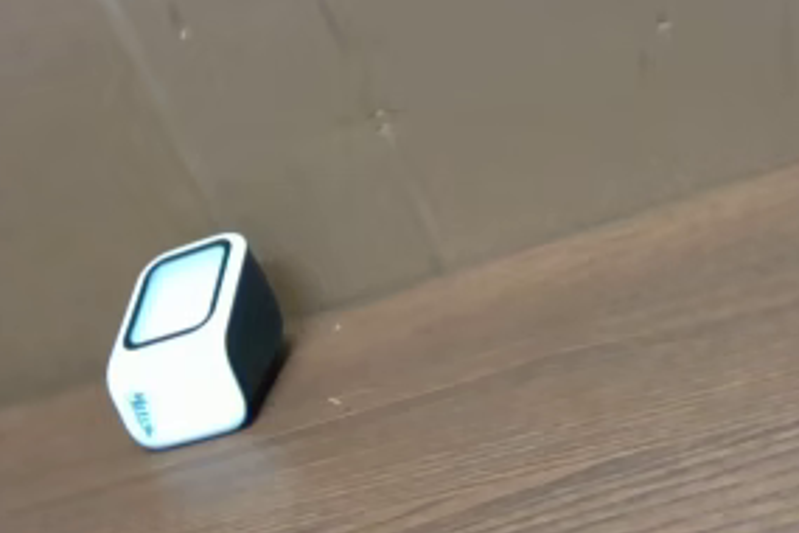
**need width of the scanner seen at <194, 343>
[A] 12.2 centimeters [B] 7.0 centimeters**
[A]

